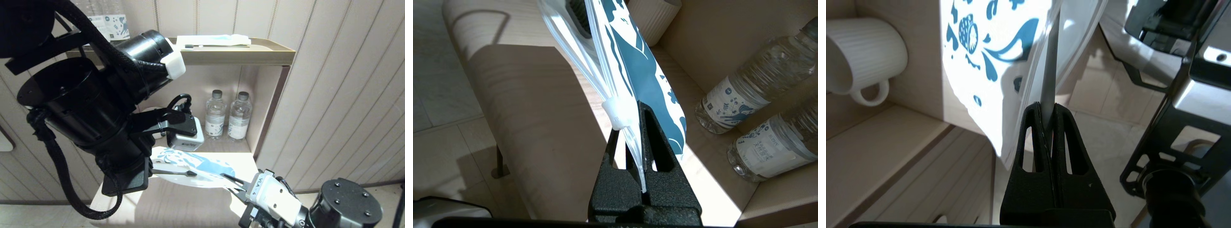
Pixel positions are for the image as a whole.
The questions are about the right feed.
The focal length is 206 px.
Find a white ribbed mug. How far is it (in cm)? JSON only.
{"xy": [861, 57], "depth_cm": 25.9}
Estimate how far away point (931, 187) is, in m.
0.77
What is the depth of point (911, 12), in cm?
29.4
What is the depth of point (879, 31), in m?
0.29
